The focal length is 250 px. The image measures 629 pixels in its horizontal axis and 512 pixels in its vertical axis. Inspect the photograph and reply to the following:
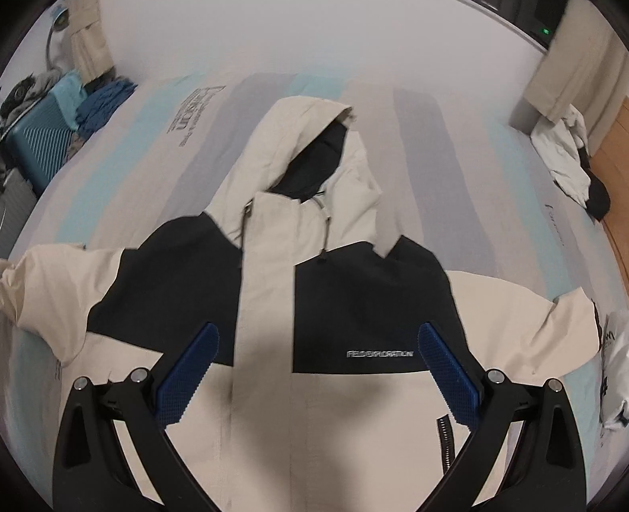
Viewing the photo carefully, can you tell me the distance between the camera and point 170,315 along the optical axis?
24.9 centimetres

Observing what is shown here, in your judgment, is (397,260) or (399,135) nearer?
(397,260)

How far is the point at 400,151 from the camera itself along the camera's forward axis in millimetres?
500

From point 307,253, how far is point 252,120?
0.41 metres

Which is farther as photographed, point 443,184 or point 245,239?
point 443,184

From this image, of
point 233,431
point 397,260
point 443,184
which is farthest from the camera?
point 443,184

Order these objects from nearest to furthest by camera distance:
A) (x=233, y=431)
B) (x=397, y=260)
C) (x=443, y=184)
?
(x=233, y=431), (x=397, y=260), (x=443, y=184)

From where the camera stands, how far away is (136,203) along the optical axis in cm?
38.3

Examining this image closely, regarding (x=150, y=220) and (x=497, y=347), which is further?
(x=150, y=220)

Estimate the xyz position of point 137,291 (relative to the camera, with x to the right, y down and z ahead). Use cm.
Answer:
(-22.6, 4.6, 25.3)

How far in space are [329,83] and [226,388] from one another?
0.80 meters

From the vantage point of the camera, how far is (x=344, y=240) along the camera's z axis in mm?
317

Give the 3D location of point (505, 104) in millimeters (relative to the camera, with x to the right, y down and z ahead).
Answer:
(746, -595, 611)

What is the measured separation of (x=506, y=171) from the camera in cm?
52.4

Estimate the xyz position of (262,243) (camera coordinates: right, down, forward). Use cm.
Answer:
(-6.5, -1.5, 30.4)

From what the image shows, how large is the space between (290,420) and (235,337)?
0.11 metres

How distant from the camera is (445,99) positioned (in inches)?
26.01

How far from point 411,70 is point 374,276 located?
76.4 cm

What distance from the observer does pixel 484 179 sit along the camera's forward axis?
49.3 cm

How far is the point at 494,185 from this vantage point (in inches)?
19.30

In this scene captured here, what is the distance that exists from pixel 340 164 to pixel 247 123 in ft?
0.91

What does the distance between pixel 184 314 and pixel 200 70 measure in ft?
2.82

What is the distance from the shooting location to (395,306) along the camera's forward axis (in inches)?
10.91
